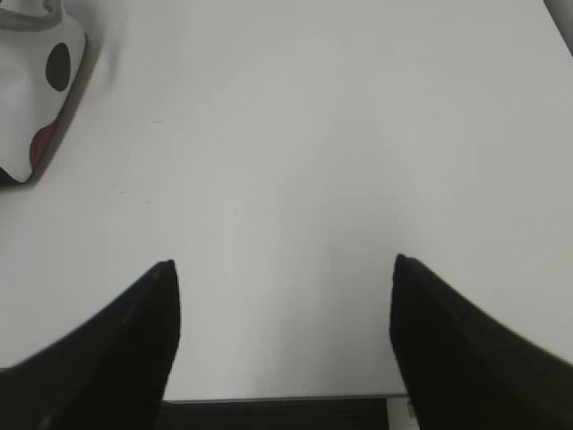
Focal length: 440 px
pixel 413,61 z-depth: 49 cm
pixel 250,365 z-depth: 33 cm
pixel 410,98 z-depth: 46 cm
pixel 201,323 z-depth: 35 cm
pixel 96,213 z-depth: 41 cm
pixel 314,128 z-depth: 45 cm
